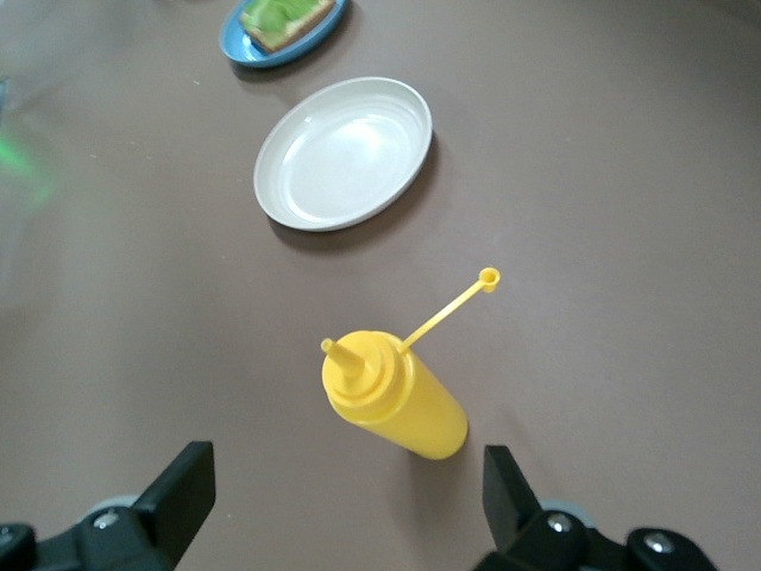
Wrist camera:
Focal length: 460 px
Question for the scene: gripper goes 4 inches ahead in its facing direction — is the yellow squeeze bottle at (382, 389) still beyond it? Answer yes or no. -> No
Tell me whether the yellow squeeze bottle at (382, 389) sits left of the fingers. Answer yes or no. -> No
